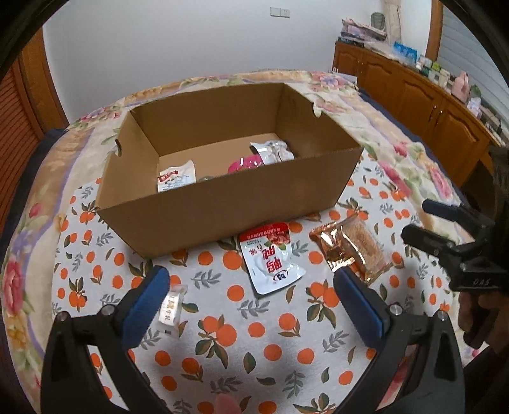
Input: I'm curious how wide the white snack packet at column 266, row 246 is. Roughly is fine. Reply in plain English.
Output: My estimate is 6 cm.
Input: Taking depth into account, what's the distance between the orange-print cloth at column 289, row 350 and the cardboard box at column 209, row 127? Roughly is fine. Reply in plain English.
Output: approx 40 cm
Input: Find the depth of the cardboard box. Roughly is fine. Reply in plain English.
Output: Approximately 36 cm.
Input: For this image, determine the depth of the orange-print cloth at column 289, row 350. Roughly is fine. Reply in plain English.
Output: The depth is 18 cm.
